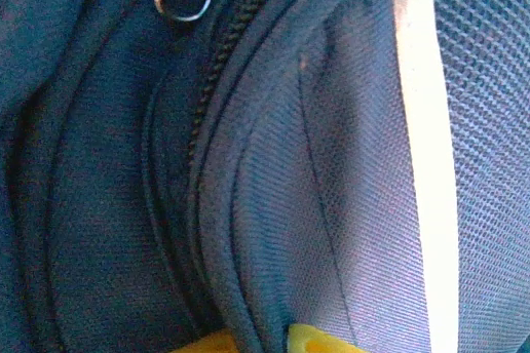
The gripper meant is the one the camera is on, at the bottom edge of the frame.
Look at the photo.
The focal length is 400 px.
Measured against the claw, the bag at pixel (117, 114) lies left.
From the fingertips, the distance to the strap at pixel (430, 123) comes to 0.063 m.
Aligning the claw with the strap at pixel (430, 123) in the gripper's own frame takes 0.035 m right and 0.048 m up.
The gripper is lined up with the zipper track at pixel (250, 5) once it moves 0.004 m left and 0.072 m up.
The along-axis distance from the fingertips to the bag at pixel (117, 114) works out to 0.009 m.
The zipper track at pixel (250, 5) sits 0.065 m from the camera.
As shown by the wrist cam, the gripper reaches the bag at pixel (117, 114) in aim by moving up.
